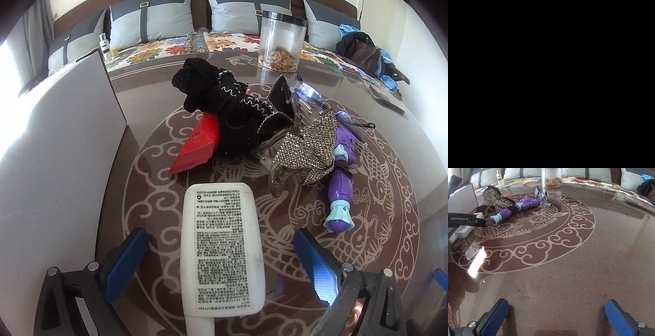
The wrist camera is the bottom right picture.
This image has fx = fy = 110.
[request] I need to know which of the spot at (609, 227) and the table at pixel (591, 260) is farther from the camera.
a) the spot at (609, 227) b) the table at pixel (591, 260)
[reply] a
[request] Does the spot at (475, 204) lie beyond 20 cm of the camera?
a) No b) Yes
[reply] b
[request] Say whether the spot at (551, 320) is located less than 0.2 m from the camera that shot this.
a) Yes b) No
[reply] a
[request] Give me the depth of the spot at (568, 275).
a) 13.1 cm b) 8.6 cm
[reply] a
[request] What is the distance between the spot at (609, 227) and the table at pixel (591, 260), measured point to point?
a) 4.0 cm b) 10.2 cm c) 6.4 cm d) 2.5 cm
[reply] b
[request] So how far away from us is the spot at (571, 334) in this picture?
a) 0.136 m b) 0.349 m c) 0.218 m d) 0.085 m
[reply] d
